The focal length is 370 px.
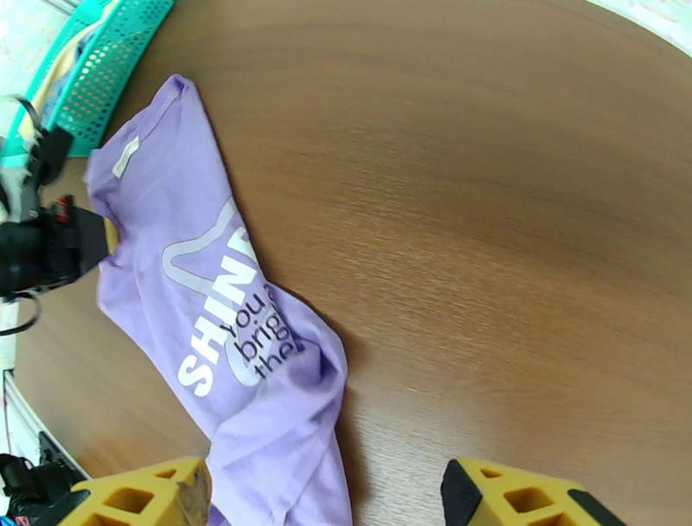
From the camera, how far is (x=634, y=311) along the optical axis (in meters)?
0.195

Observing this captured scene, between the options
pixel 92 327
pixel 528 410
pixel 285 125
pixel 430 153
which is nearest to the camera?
pixel 528 410

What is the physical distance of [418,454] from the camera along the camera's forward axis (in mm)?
237

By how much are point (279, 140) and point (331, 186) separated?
0.068m

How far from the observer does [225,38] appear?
0.326m

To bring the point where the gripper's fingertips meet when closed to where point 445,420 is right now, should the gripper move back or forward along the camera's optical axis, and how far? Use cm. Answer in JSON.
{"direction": "forward", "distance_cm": 14.4}

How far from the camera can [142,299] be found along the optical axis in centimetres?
30.7

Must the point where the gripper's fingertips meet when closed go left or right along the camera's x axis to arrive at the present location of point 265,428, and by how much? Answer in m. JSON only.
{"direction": "left", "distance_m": 0.053}

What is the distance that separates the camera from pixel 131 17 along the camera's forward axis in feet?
1.009

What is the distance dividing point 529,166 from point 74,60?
2.083ft

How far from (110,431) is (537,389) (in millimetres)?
431

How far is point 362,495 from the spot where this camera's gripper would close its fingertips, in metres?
0.191

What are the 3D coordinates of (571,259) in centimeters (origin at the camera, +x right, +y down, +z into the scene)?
(16.3, -2.0, 21.5)

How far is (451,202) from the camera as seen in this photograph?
243mm

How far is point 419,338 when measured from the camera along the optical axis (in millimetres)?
244

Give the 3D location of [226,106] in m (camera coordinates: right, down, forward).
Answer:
(-0.110, -0.177, 0.312)

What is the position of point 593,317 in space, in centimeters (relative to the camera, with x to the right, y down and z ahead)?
(18.0, 2.1, 20.6)

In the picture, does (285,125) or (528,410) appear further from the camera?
(285,125)

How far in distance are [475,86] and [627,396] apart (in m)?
0.269

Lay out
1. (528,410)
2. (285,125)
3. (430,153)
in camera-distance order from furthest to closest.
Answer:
(285,125), (430,153), (528,410)

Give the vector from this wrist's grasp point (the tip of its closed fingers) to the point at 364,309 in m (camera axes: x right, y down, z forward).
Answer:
(0.016, -0.034, 0.167)

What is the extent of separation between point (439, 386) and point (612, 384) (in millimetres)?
136

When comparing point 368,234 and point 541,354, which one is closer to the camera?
point 541,354

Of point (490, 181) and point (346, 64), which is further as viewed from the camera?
point (346, 64)

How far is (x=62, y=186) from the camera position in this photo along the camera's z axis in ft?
1.324

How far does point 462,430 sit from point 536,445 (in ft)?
0.196

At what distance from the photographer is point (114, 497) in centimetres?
5.9
